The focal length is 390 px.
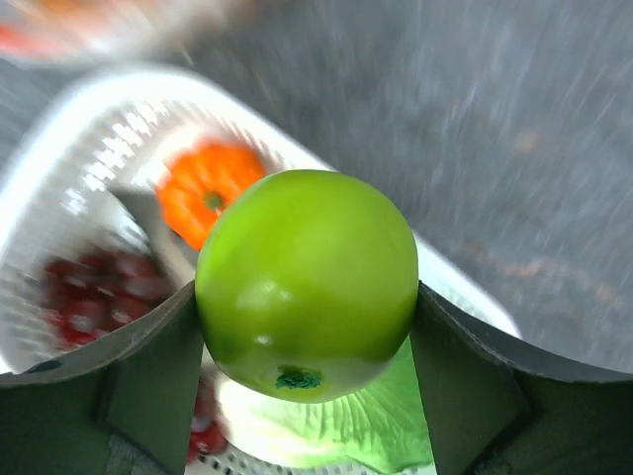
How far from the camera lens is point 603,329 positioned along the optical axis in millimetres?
365

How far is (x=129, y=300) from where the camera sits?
261mm

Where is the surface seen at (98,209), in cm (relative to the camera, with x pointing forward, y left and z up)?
(30.3, 17.0, 2.3)

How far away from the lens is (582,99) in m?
0.315

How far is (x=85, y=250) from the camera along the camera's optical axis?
30.2 cm

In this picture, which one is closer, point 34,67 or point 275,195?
point 275,195

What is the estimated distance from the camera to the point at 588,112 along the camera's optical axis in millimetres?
317

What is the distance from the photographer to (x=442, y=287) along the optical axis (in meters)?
0.269

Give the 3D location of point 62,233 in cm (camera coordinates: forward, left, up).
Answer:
(28.1, 18.5, 0.4)

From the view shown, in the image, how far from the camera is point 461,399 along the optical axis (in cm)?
9.2

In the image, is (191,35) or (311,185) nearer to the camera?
(311,185)

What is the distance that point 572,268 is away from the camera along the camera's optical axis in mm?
349

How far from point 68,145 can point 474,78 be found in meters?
0.293

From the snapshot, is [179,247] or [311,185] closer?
[311,185]

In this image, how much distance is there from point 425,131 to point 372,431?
9.07 inches

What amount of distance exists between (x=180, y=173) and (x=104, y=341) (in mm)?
186

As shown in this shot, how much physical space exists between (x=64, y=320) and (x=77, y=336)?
0.014 m
